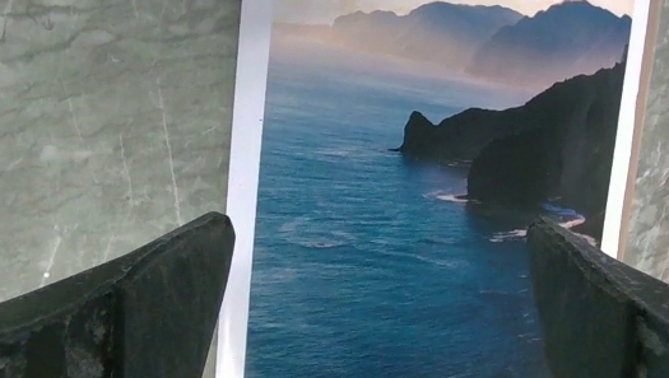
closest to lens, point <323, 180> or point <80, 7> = point <80, 7>
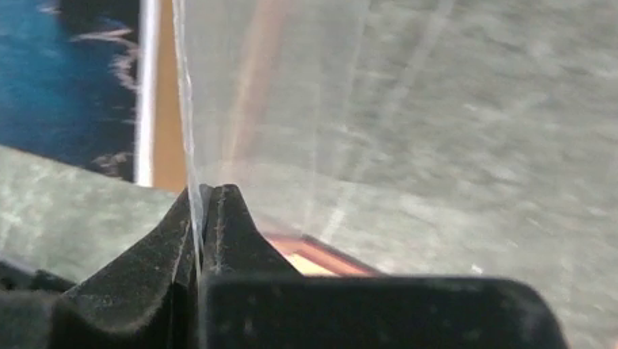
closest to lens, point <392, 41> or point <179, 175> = point <392, 41>
